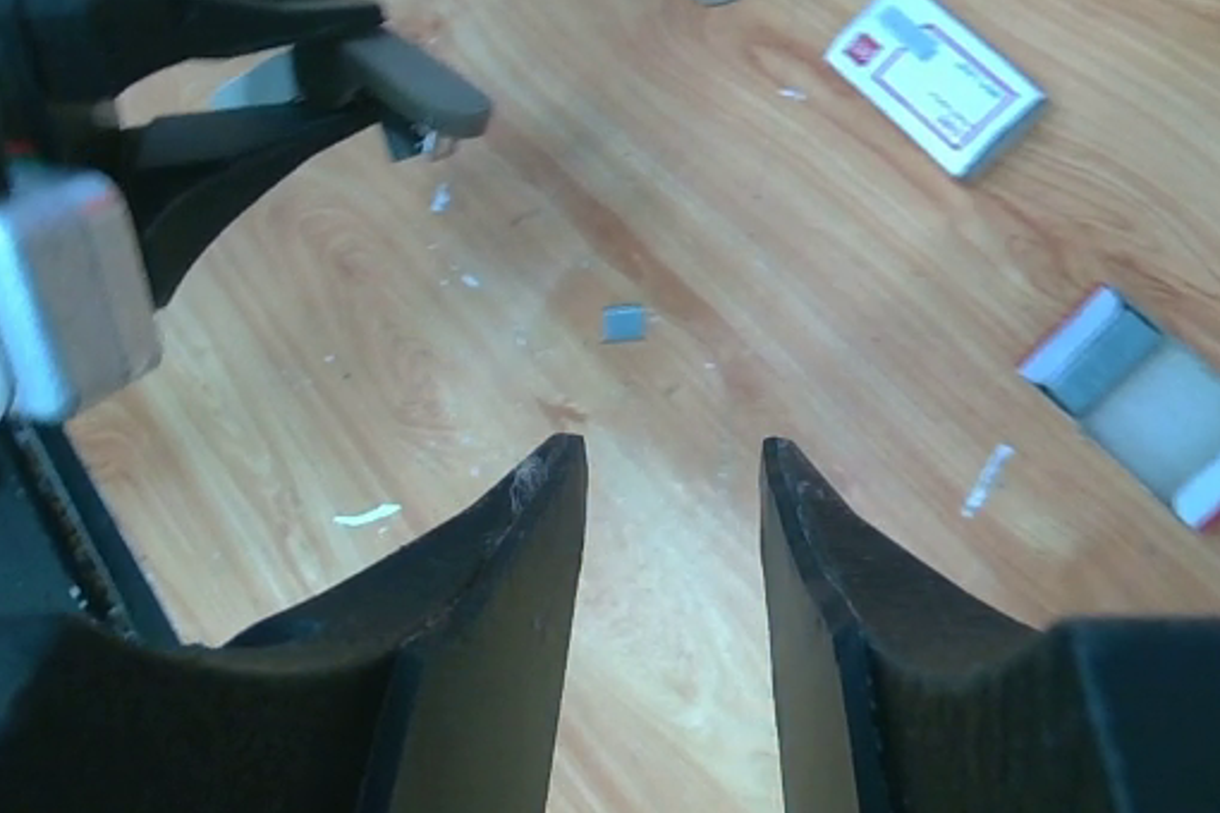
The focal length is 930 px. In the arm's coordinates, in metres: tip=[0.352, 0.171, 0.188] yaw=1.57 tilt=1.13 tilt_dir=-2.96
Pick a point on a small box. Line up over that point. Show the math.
Small box: at (1144, 398)
Where the gripper would land: (878, 507)
Error right in the picture ~ 0.084 m
Error up in the picture ~ 0.031 m
Picture right, in the arm's axes = (cos(yaw), sin(yaw)) = (cos(1.57), sin(1.57)) = (0.001, 1.000)
Picture up, in the arm's axes = (-sin(yaw), cos(yaw)) = (-1.000, 0.001)
Move = error right * picture right + error up * picture up = 0.084 * (0.001, 1.000) + 0.031 * (-1.000, 0.001) = (-0.031, 0.084) m
Goal = tip + move = (0.352, 0.171) + (-0.031, 0.084) = (0.321, 0.255) m
Length of the move = sqrt((-0.031)**2 + 0.084**2) = 0.090 m
Lined up before moving (within 0.02 m)? 0.090 >= 0.02, so no
